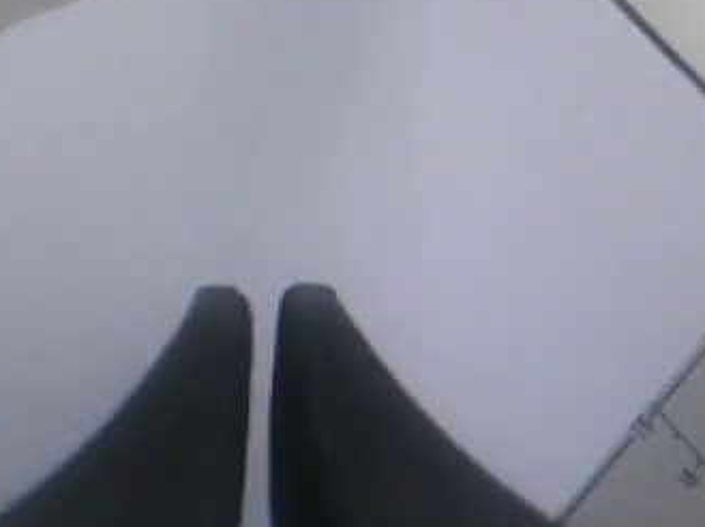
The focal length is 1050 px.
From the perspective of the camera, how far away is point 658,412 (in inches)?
7.05

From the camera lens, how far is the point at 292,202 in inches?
6.62

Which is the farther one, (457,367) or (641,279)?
(641,279)

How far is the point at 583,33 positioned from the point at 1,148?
121mm

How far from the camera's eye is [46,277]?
14.7 centimetres

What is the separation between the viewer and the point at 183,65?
17.1cm

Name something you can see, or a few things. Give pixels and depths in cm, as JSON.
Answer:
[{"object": "paper", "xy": [243, 88], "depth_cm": 17.4}]

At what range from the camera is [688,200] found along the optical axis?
0.203 meters

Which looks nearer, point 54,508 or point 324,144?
point 54,508

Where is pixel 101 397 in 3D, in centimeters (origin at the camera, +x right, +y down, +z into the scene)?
(-3.4, 1.8, 14.3)

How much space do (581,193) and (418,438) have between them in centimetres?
11.6

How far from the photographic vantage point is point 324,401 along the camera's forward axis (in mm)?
92

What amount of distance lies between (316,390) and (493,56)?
0.122 meters

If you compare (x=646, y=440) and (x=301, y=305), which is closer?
(x=301, y=305)

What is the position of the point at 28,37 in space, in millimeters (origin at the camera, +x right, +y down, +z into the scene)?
(-51, -36, 161)

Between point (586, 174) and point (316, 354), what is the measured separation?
10.9 cm

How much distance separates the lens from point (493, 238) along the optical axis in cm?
18.1

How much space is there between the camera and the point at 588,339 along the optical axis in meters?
0.180
